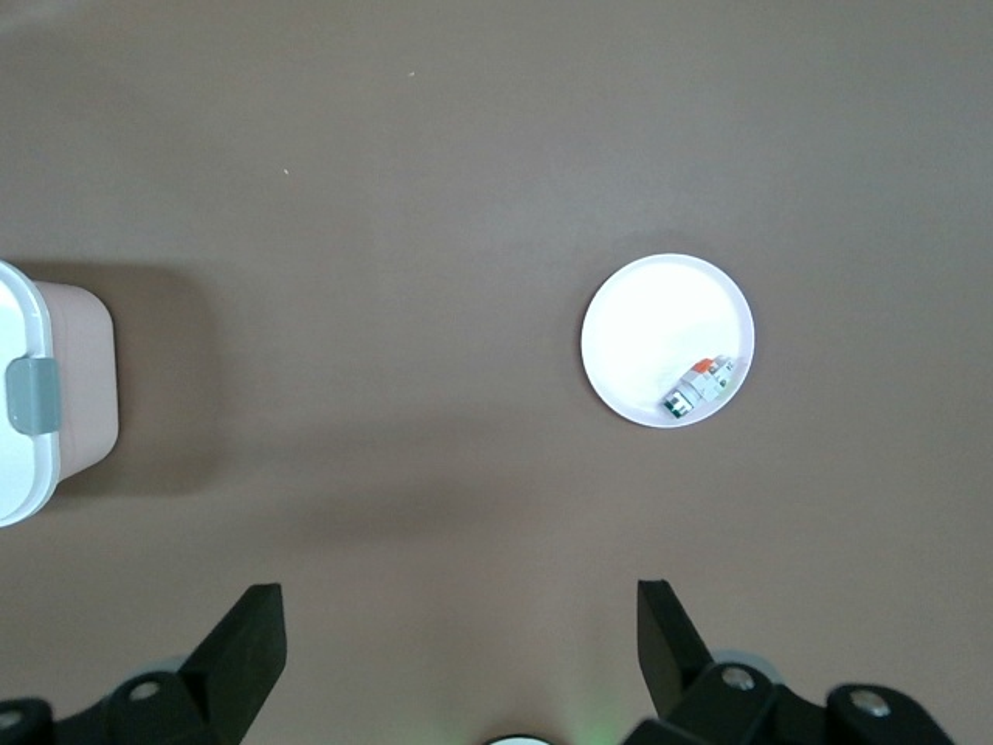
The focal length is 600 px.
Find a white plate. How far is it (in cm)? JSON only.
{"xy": [646, 334], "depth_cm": 65.0}
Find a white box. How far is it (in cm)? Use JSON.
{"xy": [28, 464], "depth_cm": 50.8}
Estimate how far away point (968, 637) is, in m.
0.697
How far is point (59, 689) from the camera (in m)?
0.701
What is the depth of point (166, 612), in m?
0.691
